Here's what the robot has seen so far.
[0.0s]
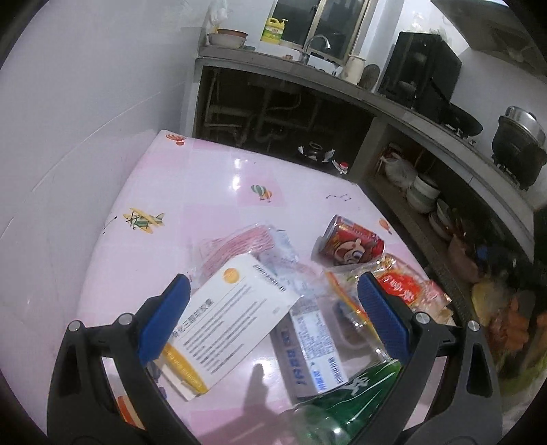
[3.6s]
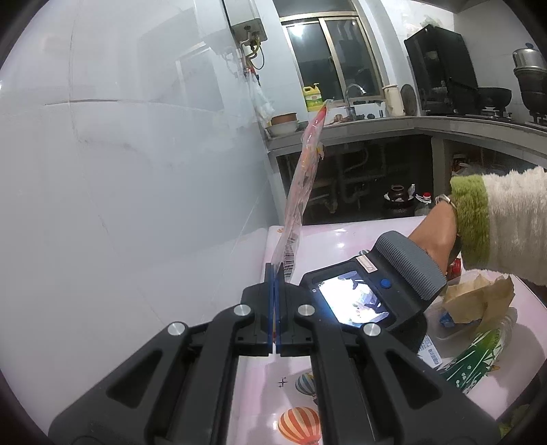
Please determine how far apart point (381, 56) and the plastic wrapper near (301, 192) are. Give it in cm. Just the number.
203.0
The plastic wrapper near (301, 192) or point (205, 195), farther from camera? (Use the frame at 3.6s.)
point (205, 195)
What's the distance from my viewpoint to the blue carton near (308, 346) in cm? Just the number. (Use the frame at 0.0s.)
17.2
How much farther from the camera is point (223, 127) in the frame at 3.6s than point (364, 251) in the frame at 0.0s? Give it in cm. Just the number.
23.0
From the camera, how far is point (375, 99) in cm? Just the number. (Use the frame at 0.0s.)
92.4
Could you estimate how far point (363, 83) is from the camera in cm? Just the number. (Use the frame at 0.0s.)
132.4
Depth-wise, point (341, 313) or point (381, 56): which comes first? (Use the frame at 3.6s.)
point (341, 313)
